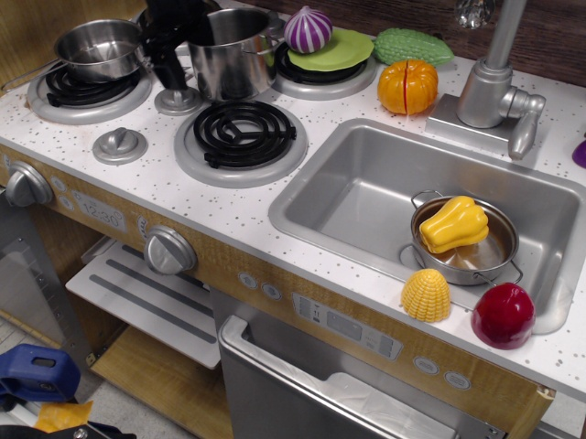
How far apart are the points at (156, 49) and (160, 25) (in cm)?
2.4
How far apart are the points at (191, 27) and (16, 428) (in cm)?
42.6
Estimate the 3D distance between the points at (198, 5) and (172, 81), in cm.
7.9
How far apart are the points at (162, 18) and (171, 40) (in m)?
0.022
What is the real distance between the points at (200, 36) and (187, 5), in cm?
6.9
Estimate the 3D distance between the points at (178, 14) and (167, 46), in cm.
3.1
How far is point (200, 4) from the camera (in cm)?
52.8
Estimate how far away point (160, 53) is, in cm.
52.7
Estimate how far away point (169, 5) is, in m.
0.518
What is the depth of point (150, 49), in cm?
52.3
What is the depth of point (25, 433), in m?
0.259
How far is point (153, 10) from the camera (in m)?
0.530
